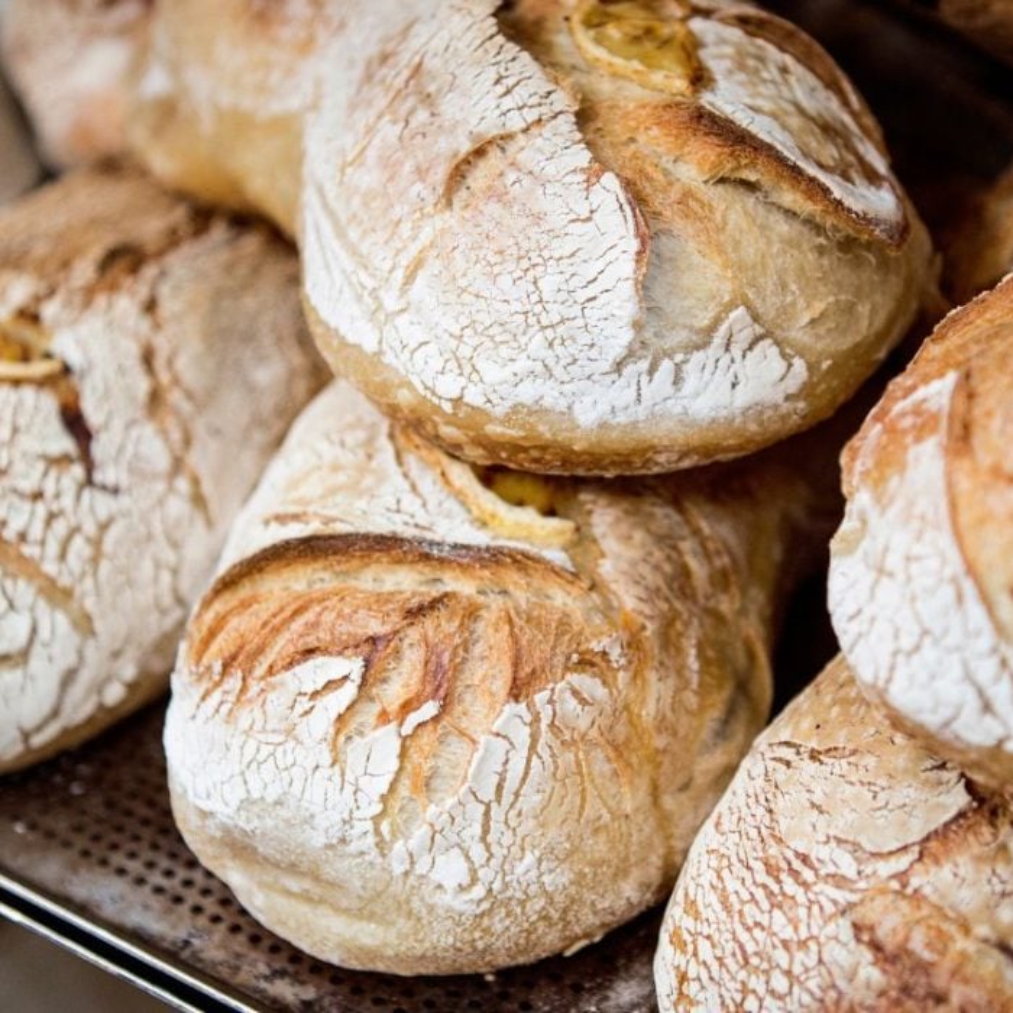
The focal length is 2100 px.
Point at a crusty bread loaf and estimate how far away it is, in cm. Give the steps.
Pixel: (472, 691)
Edge pixels: (177, 812), (825, 528)
Apparent size = sqrt((825 - 177)^2 + (812 - 528)^2) = 708 px
Actual size ≈ 15.0 cm
Depth = focal length * actual size / apparent size = 2100 * 15.0 / 708 = 44.5 cm
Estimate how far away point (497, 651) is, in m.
0.436
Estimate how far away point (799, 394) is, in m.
0.440
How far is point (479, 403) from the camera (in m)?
0.434
